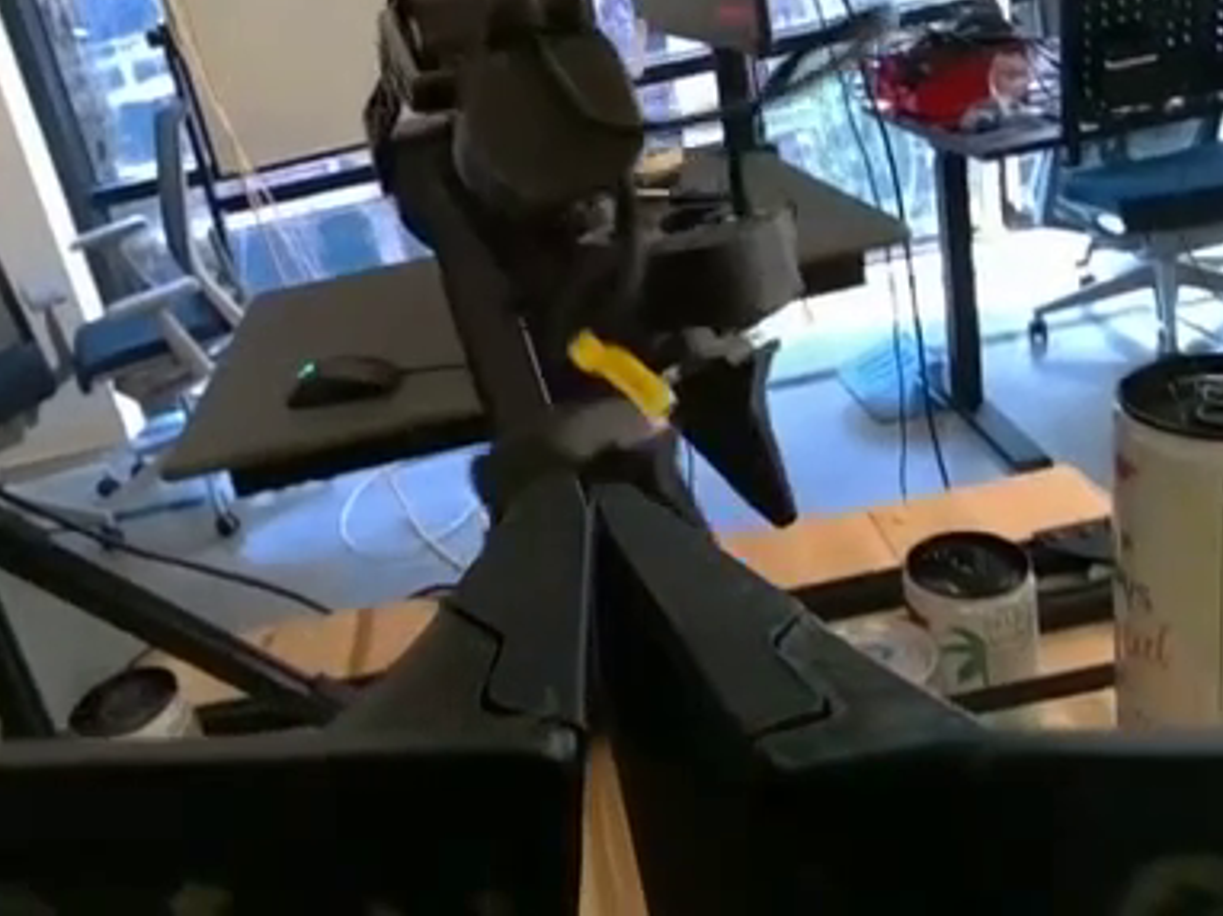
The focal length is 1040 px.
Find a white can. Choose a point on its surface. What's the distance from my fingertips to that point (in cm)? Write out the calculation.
Where the fingertips would meet: pixel (611, 515), depth ≈ 10.9 cm
White can: pixel (971, 584), depth ≈ 47.2 cm
Ahead = object depth - fingertip depth = 47.2 - 10.9 = 36.3 cm
Right of the fingertips ≈ 19.9 cm
Down from the fingertips ≈ 9.4 cm
Distance = √(ahead² + right² + down²) = √(36.3² + 19.9² + 9.4²) = 42.5 cm
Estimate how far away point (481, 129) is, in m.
0.35
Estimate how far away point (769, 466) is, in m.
0.45
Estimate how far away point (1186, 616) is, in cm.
30.8
